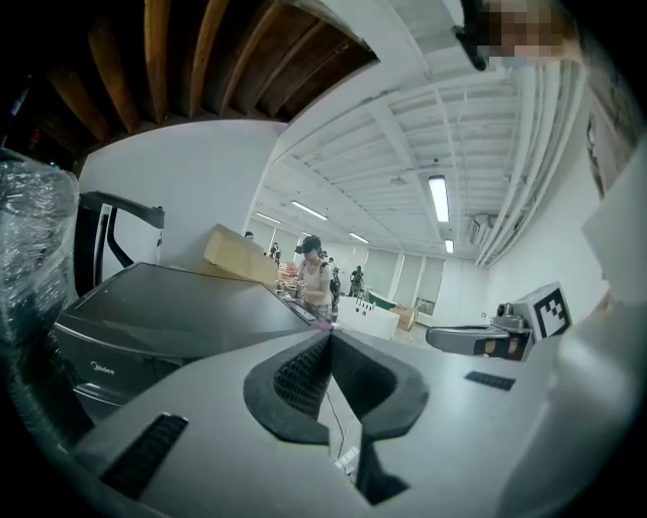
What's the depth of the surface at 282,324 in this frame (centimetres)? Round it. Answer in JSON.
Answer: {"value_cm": 40}
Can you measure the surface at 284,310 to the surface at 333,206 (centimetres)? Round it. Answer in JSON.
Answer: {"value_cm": 377}
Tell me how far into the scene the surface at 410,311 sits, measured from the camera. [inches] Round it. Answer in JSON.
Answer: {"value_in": 165}
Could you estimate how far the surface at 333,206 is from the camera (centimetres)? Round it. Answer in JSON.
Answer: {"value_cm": 394}
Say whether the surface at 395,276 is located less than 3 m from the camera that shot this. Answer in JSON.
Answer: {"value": false}
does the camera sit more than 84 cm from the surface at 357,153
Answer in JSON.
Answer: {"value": true}
